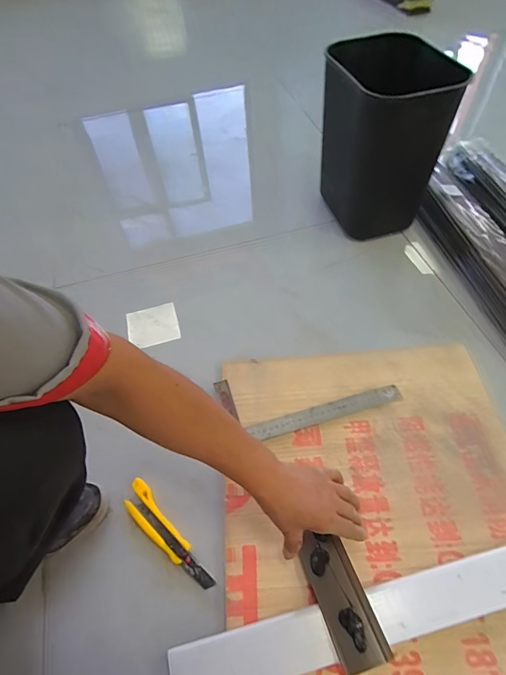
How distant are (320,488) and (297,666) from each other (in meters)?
0.202

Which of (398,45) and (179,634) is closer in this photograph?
(179,634)

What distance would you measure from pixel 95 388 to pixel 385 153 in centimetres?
67.8

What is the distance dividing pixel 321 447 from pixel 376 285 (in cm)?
37.4

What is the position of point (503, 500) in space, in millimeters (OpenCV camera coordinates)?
(359, 233, 545)

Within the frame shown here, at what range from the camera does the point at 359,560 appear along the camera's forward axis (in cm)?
51.1

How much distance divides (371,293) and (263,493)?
50.9cm

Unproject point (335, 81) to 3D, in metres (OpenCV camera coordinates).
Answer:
(0.163, -0.506, 0.762)

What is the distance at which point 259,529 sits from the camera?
537mm

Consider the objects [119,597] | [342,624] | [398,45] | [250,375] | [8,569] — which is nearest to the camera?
[8,569]

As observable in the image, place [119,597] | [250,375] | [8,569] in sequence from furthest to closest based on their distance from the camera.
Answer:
[250,375] > [119,597] > [8,569]

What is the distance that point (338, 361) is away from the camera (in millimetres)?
688

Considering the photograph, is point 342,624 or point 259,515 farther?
point 259,515

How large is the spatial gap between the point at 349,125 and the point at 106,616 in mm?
918

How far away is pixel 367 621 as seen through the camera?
1.493 feet

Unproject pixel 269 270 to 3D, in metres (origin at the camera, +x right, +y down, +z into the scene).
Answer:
(0.037, -0.150, 0.861)

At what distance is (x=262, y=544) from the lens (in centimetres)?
52.5

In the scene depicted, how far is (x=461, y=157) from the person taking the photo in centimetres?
100.9

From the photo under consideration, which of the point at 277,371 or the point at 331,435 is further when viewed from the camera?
the point at 277,371

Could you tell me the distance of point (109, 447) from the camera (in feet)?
2.129

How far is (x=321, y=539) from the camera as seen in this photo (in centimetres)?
51.3

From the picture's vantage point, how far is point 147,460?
656 millimetres

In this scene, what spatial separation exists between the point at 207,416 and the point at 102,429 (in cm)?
36.3
